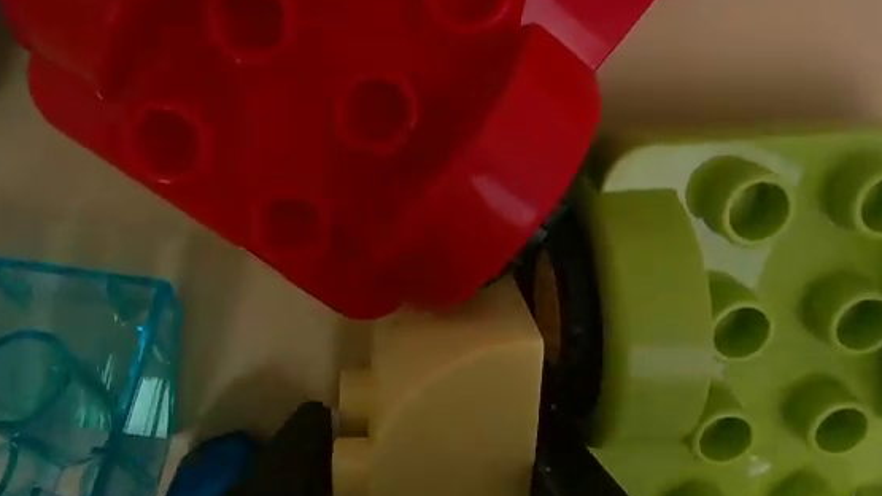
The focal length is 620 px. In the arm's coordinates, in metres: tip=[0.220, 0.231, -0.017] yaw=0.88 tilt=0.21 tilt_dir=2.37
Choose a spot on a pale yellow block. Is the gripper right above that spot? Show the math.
Pale yellow block: at (455, 439)
Spot straight below the gripper: (415, 429)
Error right in the image ≈ 0.003 m
Error up in the image ≈ 0.013 m
Image right, in the arm's axes = (cos(yaw), sin(yaw)) = (cos(0.88), sin(0.88)) = (0.637, 0.771)
Image up, in the arm's axes = (-sin(yaw), cos(yaw)) = (-0.771, 0.637)
Move = error right × image right + error up × image up = 0.003 × (0.637, 0.771) + 0.013 × (-0.771, 0.637) = (-0.008, 0.011) m
Target = tip + move = (0.220, 0.231) + (-0.008, 0.011) = (0.212, 0.242) m
Distance to move = √((-0.008)² + 0.011²) = 0.014 m
Lined up (within 0.02 m)? 0.014 < 0.02, so yes
